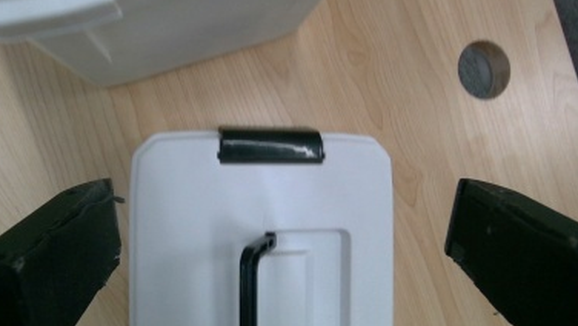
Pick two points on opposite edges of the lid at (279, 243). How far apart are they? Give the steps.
Real span: about 17.9 cm
Opposite edges: (131, 243), (392, 243)
Span in the image = 392 - 131 = 261 px
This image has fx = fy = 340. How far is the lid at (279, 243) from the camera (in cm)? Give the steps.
Distance = focal length * real span / span in the image = 340 * 17.9 / 261 = 23.3 cm
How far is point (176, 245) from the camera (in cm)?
21.3
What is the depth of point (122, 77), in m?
0.213
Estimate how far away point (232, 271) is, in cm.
21.8
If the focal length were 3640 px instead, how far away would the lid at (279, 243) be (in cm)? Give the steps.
Distance = focal length * real span / span in the image = 3640 * 17.9 / 261 = 249.6 cm
